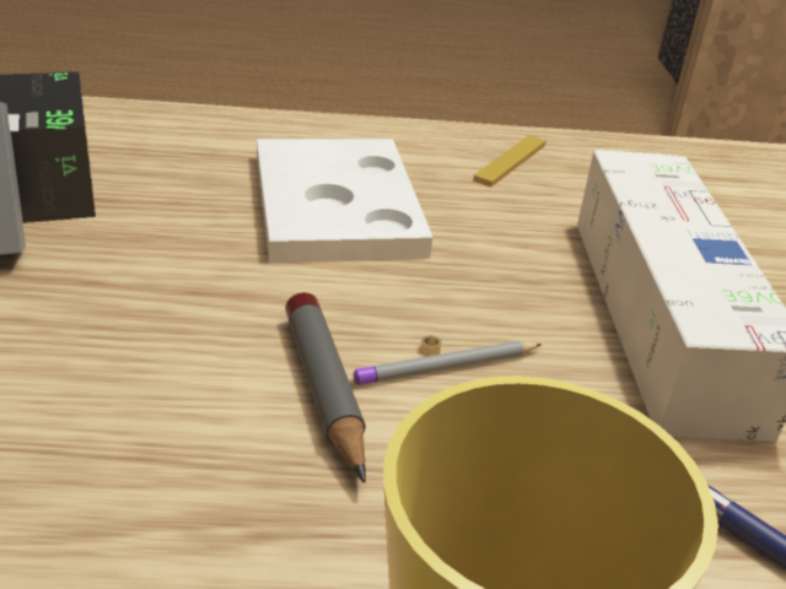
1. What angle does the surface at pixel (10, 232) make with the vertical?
25°.
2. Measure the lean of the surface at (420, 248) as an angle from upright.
0°.
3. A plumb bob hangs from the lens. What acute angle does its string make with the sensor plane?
34°.
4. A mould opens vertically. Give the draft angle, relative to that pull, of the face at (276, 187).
90°.
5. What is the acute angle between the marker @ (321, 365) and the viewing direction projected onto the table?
19°.
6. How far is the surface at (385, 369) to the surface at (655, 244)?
14.5 centimeters.
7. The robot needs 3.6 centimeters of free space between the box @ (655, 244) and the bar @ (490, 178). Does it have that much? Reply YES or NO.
YES.
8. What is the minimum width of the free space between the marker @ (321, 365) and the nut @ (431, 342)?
4.2 centimeters.
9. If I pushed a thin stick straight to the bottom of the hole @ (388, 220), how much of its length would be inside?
0.8 centimeters.
